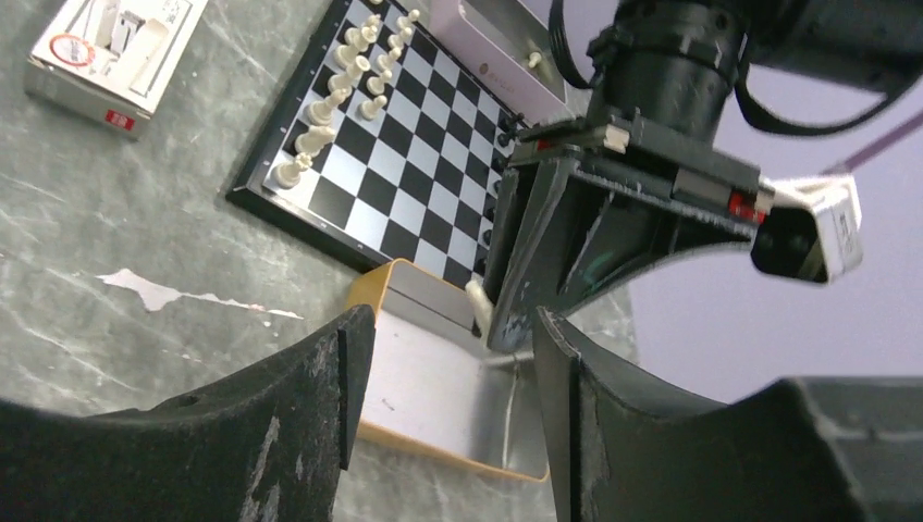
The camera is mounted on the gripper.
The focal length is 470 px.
Q1. Advance the TCP 7 centimetres along its approach direction: would it remain short of the tan box at (110, 46)? (yes/no)
A1. yes

Q2. Please estimate how far the board at (392, 198) lies ahead of the gripper tips along its pointing axis.
A2. Around 20.5 centimetres to go.

Q3. Check whether the tan box at (110, 46) lies right of the TCP. (yes/no)
A3. no

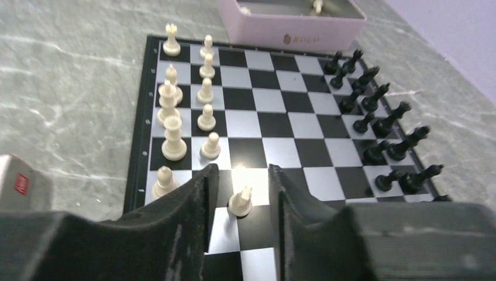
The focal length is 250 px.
Q4. Advance the TCP 20 centimetres along its approach direction: would it remain short of the board at (283, 127)? (yes/no)
A4. no

Q5. Check whether the board at (283, 127) lies right of the TCP. (yes/no)
A5. yes

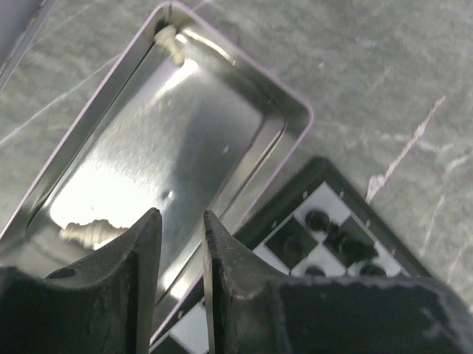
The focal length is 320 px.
Q6. Advance the TCP 21 centimetres along its approach direction: would it remain short of the shallow metal tin at (185, 134)? (yes/no)
A6. no

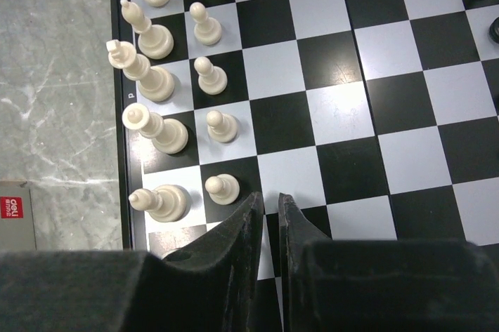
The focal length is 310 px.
Q7. Advance the TCP 7.5 centimetres along its approach direction: would it remain short of the board at (383, 126)? (yes/no)
A7. no

